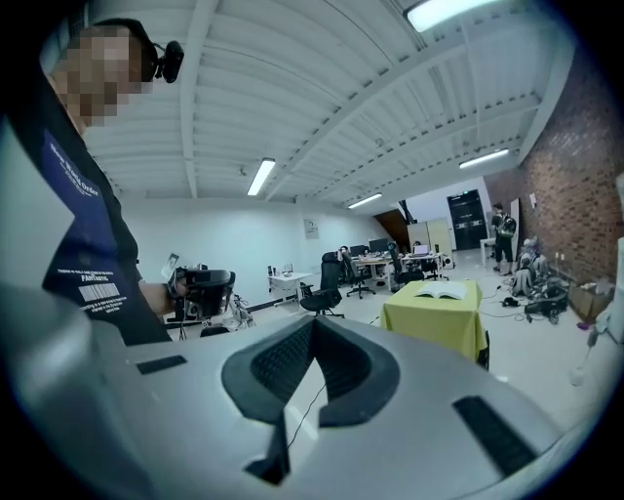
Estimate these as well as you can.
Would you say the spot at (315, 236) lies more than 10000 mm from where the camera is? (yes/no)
no
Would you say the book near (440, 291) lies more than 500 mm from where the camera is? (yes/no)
yes
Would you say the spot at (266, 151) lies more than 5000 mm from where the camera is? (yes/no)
no
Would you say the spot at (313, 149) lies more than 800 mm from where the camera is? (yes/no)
yes
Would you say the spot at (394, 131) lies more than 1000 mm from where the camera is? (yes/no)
yes
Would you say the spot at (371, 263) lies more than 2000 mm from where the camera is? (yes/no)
yes
